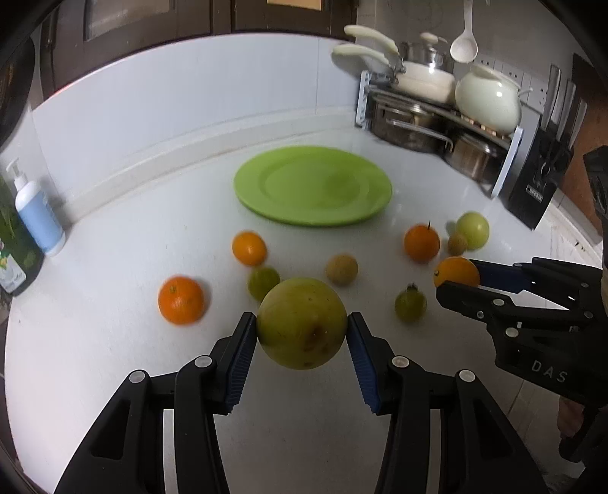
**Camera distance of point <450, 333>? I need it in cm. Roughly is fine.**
roughly 17 cm

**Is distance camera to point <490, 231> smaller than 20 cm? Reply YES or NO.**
NO

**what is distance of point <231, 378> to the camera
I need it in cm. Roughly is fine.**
roughly 7 cm

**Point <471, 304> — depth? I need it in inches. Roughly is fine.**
roughly 4 in

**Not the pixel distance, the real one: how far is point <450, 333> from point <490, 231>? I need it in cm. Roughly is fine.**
roughly 22 cm

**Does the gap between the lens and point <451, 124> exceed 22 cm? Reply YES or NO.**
YES

